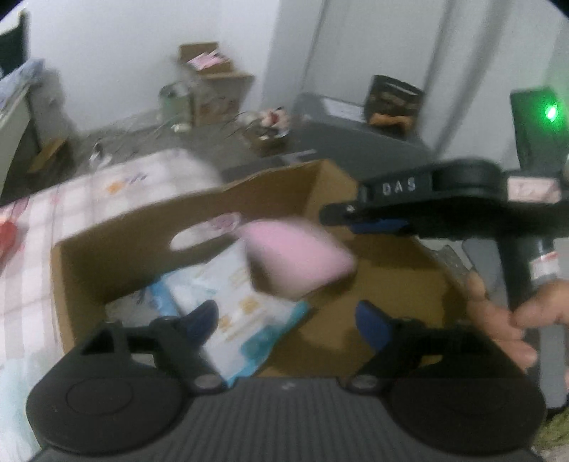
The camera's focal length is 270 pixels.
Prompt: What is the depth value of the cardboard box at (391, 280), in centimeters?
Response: 25

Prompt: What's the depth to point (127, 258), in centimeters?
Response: 20

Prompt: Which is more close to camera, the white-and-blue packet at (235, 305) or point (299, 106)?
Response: white-and-blue packet at (235, 305)

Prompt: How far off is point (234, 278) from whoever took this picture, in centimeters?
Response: 24

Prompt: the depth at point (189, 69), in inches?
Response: 48

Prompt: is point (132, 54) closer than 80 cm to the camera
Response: No

